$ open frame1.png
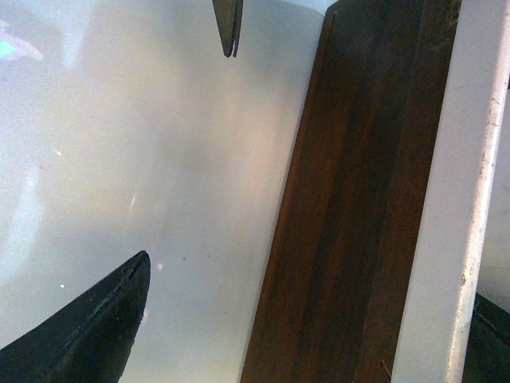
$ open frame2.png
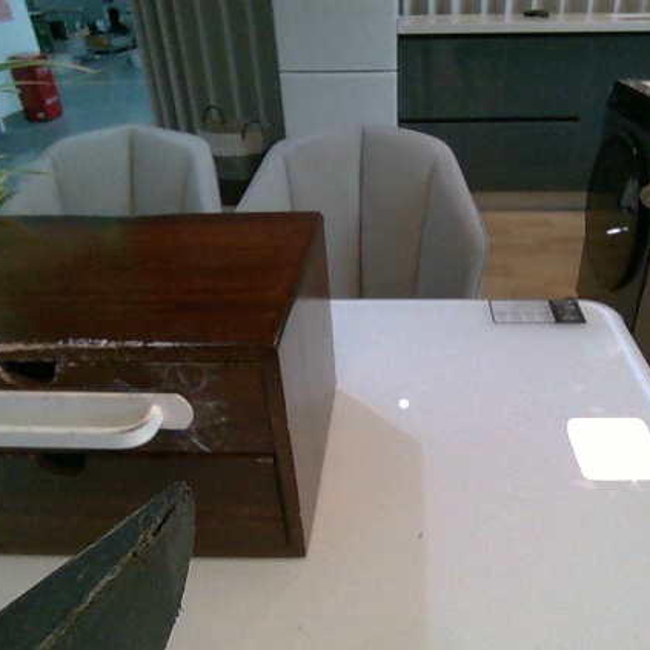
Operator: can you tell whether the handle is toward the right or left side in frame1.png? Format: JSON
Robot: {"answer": "right"}
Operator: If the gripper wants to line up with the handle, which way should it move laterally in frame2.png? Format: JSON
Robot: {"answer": "left"}
